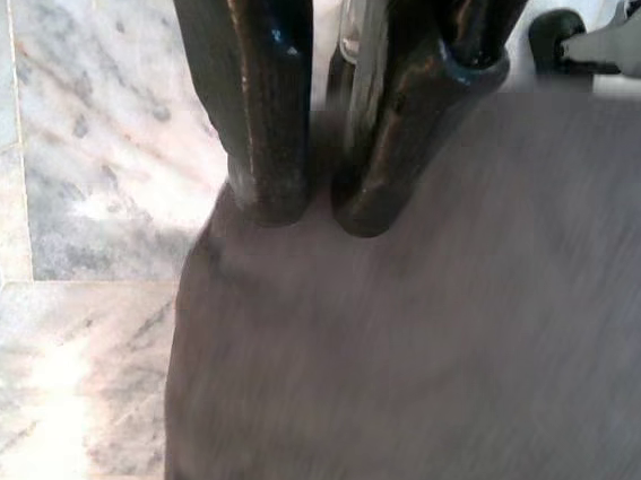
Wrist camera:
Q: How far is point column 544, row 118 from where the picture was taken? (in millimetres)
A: 106 millimetres
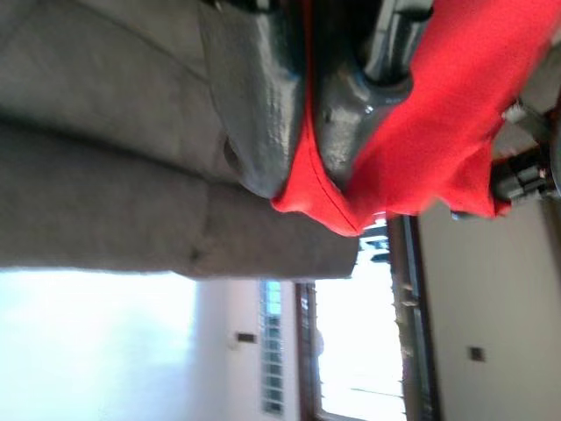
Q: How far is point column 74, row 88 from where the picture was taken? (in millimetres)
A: 534 millimetres
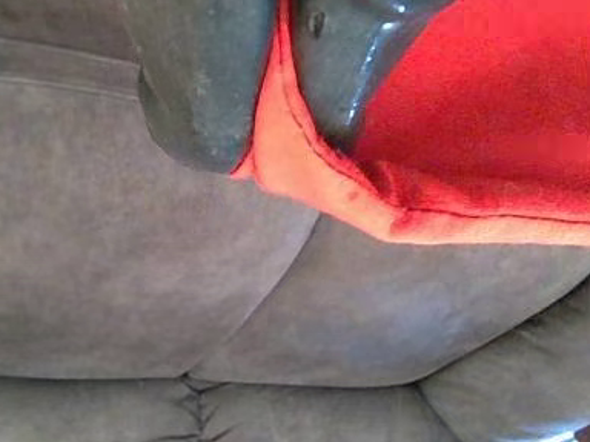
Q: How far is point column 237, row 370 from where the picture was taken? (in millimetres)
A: 987 millimetres
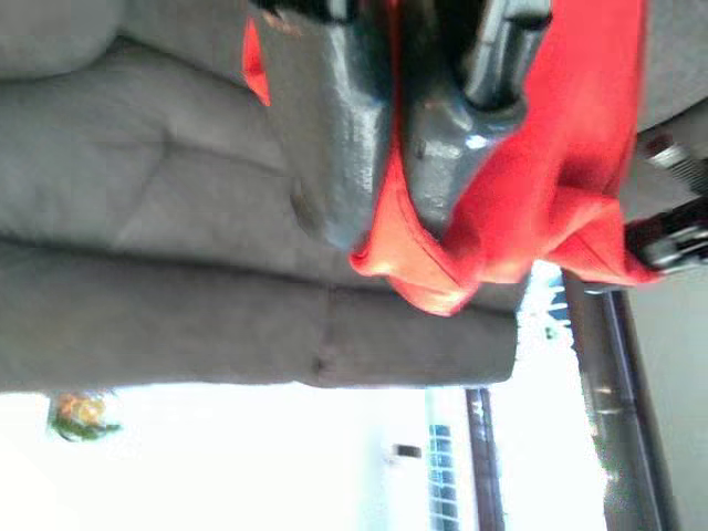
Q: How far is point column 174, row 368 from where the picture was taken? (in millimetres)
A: 771 millimetres
